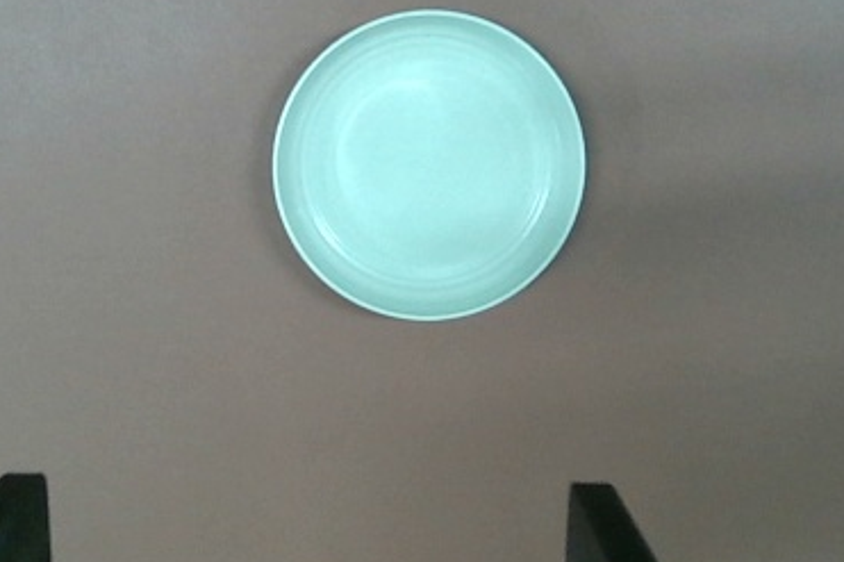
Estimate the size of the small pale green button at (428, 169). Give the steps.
Actual size ≈ 18.4 cm
Edge pixels: (428, 10), (428, 319)
Size in the image = 319 - 10 = 309 px
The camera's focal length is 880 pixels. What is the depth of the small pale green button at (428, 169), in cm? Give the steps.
Depth = focal length * actual size / size in the image = 880 * 18.4 / 309 = 52.4 cm
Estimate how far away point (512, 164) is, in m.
0.530
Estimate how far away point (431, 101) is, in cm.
52.9
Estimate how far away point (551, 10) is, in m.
0.518
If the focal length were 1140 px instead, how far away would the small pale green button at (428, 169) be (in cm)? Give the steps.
Depth = focal length * actual size / size in the image = 1140 * 18.4 / 309 = 67.9 cm
